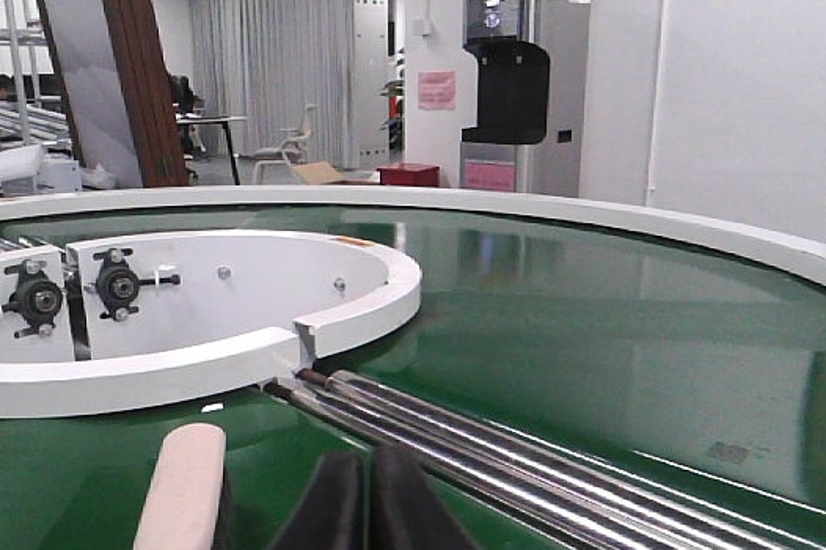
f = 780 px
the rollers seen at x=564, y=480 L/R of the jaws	right
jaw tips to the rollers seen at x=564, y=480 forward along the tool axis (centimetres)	33.8
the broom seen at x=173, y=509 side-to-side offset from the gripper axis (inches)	left 3.6
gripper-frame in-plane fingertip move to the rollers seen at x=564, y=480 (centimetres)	right 13.9 and down 22.2
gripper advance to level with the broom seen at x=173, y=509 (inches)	8.8
